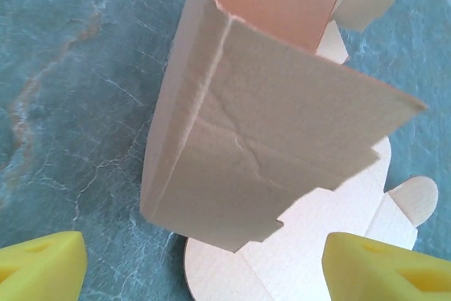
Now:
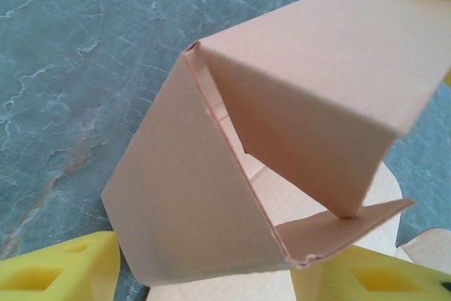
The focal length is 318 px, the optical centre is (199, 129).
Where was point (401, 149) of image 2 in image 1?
hidden
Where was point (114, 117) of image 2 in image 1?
[123, 3]
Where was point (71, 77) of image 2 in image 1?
out of view
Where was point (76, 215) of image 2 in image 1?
[88, 74]
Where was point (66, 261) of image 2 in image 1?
on the gripper
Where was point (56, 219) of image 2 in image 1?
[71, 74]
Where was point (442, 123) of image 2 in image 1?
[413, 73]
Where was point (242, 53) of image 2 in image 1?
out of view
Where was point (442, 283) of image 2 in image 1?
on the gripper
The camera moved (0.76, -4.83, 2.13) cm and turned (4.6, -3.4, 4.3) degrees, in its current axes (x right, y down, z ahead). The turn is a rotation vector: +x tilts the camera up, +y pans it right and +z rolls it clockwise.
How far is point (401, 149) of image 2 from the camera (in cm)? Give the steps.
Same point in image 1: hidden, so can't triangulate
Depth by eye ≈ 27.2 cm
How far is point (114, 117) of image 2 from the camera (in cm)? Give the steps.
Same point in image 1: (123, 3)
Lens distortion: small
Without the rotation = (123, 3) rotated by (-4.6, 3.4, -4.3) degrees = (137, 38)
Shift in y = 38 - 117 = -79 px
Pixels from centre = 38 - 129 = -91 px
Depth = (focal length × move down - pixels from centre × move ahead) / shift = (318 × (-4.83) - (-91) × 2.13) / (-79) = (-1535.94 - (-193.83)) / (-79) = -1342.11 / (-79) = 17.0 cm
